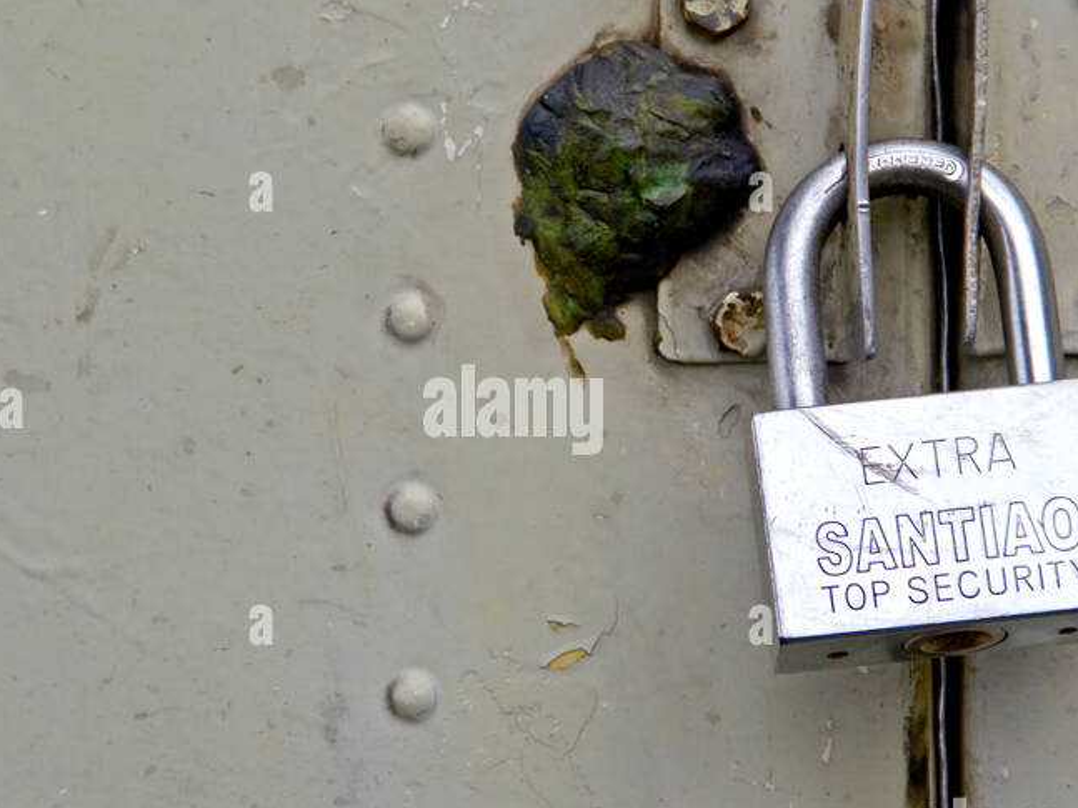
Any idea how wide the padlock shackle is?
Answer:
47 mm.
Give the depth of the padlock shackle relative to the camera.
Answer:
373 mm.
